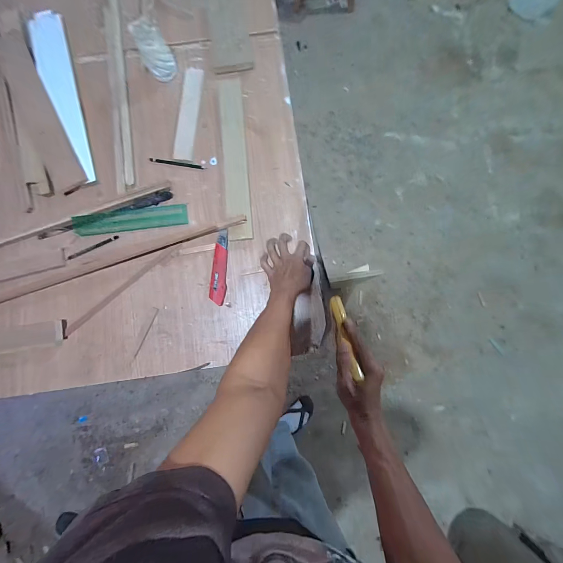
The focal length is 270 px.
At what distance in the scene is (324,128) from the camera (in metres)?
1.418

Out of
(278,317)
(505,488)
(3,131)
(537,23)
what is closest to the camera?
(278,317)

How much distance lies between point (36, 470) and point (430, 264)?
2.067m

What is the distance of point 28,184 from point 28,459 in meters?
1.308

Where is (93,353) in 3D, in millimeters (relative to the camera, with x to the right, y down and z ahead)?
(-398, 153, 574)

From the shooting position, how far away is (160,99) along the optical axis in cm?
64.8

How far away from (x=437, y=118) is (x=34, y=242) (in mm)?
1768

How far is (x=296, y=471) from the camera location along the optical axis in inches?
32.22

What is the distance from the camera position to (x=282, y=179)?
2.068ft

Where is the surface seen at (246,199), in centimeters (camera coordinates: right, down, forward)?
(-8.0, -18.7, 61.9)

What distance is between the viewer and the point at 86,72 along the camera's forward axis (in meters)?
0.640

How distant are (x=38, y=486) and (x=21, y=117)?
4.952 ft

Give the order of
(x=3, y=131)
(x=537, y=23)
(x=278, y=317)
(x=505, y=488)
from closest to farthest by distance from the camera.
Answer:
(x=278, y=317)
(x=3, y=131)
(x=505, y=488)
(x=537, y=23)

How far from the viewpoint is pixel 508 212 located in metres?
1.356

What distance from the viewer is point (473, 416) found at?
1259 millimetres

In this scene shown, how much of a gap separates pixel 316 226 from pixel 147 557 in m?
1.346

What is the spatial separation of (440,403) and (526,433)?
1.338 ft

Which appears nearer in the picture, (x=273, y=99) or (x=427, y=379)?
(x=273, y=99)

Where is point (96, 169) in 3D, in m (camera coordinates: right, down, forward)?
(-0.422, -0.255, 0.616)

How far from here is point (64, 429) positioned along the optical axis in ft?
4.170

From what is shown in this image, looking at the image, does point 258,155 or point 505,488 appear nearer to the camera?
point 258,155

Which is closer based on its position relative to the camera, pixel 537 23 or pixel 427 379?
pixel 427 379

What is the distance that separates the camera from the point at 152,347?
58.6 cm
